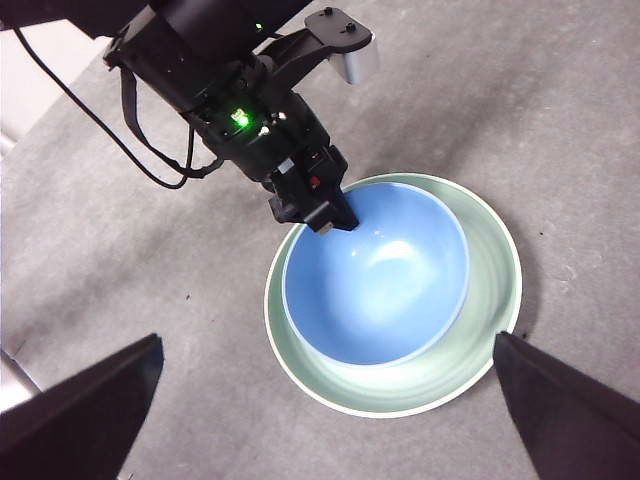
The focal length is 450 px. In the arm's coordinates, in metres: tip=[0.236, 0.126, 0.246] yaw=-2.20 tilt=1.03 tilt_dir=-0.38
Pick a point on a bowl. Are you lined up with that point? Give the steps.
Bowl: pixel (375, 275)
Spot straight below the gripper: (460, 467)
Error right in the picture ≈ -0.044 m
Error up in the picture ≈ 0.144 m
Picture right, in the arm's axes = (cos(yaw), sin(yaw)) = (cos(-2.20), sin(-2.20)) = (-0.589, -0.808)
Picture up, in the arm's axes = (-sin(yaw), cos(yaw)) = (0.808, -0.589)
Move = error right × picture right + error up × picture up = -0.044 × (-0.589, -0.808) + 0.144 × (0.808, -0.589) = (0.142, -0.049) m
Goal = tip + move = (0.236, 0.126) + (0.142, -0.049) = (0.378, 0.077) m
Length of the move = √(0.142² + (-0.049)²) = 0.150 m
Lined up (within 0.02 m)? 0.150 ≥ 0.02, so no
